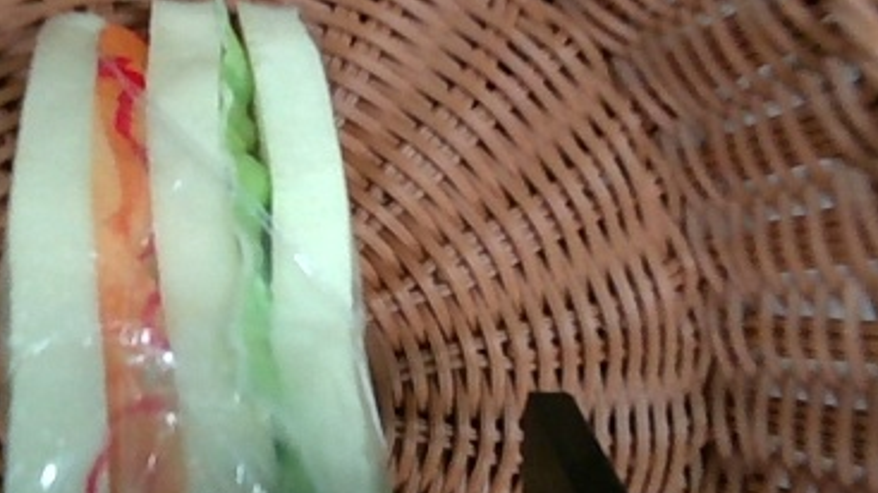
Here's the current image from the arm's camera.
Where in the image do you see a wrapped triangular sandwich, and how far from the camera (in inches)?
column 187, row 364, 4.9 in
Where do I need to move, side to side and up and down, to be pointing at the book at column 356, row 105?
This photo doesn't show any book.
